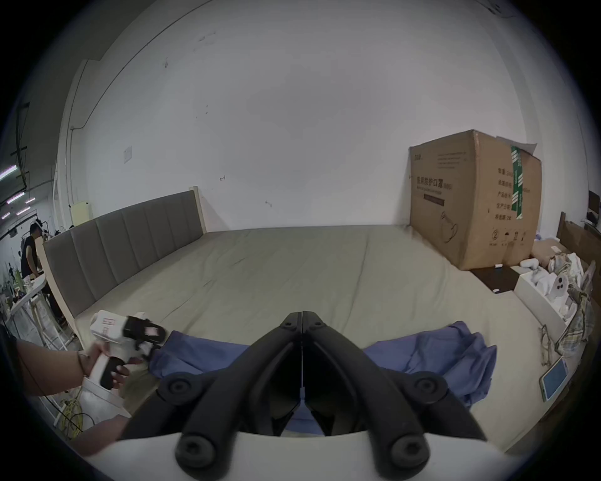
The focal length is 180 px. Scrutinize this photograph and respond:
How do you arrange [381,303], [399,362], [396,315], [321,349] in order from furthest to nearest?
[381,303], [396,315], [399,362], [321,349]

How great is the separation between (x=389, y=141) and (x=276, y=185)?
2.517 feet

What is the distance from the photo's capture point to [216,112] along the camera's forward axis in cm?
97.3

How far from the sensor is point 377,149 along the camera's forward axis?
3.004ft

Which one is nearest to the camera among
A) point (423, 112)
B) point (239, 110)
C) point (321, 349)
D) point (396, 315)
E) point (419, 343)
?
point (321, 349)

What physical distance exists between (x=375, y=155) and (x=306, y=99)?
551mm

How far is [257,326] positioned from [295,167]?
0.938 metres

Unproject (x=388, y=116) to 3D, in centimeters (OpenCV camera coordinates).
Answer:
(53.6, -75.9, 82.0)

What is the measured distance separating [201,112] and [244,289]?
134.5 centimetres

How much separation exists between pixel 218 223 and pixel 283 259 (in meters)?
0.828

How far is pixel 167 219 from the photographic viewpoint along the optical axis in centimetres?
91.8

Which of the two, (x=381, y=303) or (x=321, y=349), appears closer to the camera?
(x=321, y=349)

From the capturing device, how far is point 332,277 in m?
0.551

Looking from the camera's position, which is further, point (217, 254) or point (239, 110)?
point (239, 110)

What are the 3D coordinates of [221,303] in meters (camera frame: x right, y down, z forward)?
(-0.228, 0.182, 0.462)

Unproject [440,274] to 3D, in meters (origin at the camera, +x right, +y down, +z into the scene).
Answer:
(0.472, 0.113, 0.472)

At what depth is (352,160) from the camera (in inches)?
38.15

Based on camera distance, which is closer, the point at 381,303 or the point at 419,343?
the point at 419,343

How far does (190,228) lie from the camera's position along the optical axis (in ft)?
3.713

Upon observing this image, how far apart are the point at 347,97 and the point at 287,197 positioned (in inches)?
29.97

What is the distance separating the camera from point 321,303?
0.440m

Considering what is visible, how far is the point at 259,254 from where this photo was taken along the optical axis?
779 millimetres

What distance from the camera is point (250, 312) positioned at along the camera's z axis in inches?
16.74
